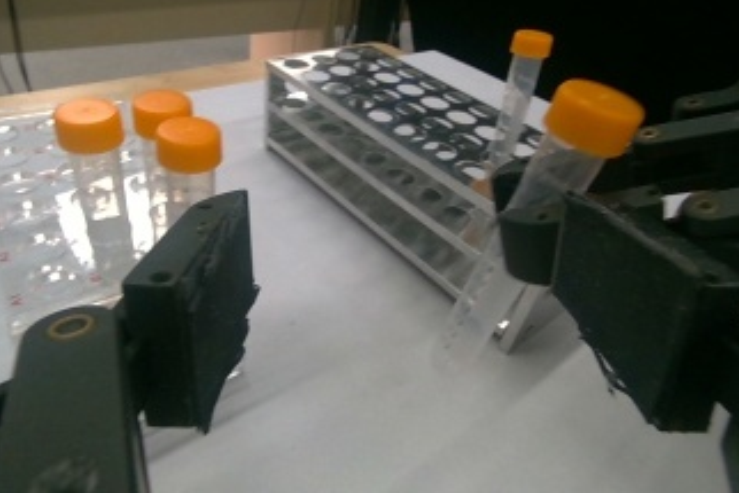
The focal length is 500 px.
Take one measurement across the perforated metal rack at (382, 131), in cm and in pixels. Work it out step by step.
Physical size: about 11.5 cm
Opposite edges: (341, 203), (441, 80)
Apparent size = sqrt((441 - 341)^2 + (203 - 80)^2) = 159 px
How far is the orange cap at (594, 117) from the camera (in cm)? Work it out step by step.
Physical size: about 2.0 cm
Opposite edges: (553, 97), (633, 137)
Apparent size = sqrt((633 - 553)^2 + (137 - 97)^2) = 89 px
Depth = focal length * physical size / apparent size = 500 * 2.0 / 89 = 11.2 cm
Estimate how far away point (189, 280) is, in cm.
7.3
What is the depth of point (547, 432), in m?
0.227
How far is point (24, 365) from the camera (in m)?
0.063
